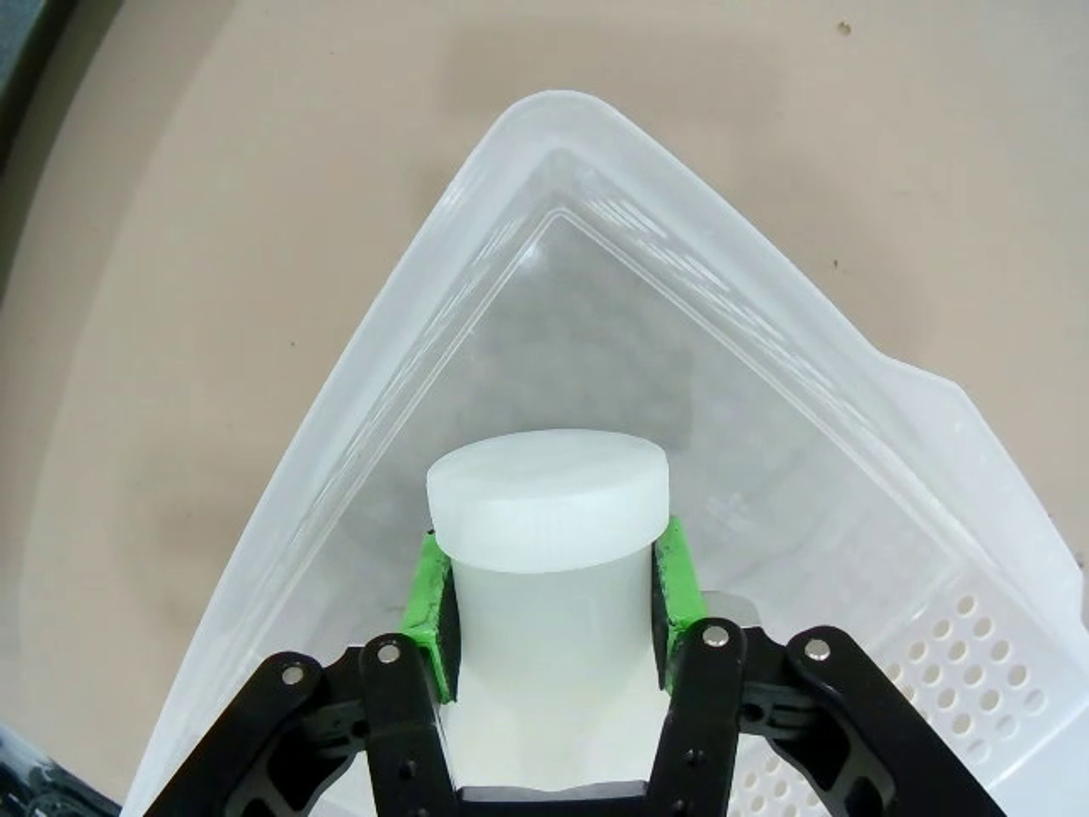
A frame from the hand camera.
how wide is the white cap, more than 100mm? No.
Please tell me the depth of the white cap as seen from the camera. About 111mm.
